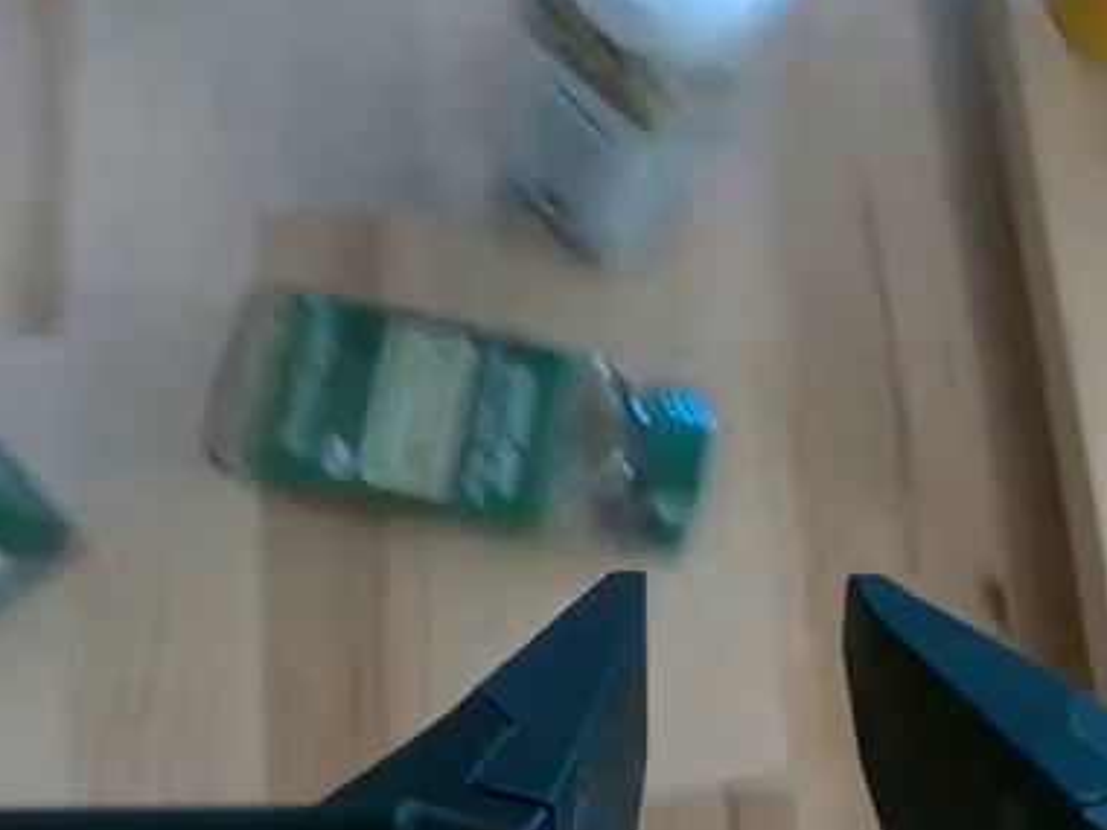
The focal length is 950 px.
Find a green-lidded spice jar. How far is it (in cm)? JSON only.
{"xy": [391, 406], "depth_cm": 20.3}
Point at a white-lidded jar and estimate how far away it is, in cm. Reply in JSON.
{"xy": [656, 4], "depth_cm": 16.5}
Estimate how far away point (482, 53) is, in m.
0.27
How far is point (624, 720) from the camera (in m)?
0.08
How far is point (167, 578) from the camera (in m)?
0.23
